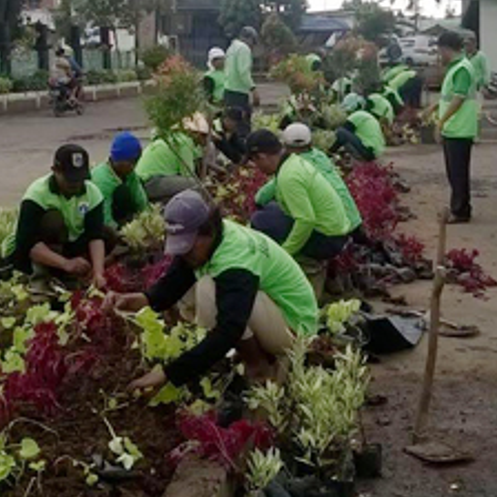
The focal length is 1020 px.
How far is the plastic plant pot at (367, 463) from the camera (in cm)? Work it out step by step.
Edges: (367, 443), (367, 479)
Physical size ≈ 15.1 cm
Size in pixels = 479 - 443 = 36 px
Distance = focal length · physical size / size in pixels = 1020 · 15.1 / 36 = 427.8 cm
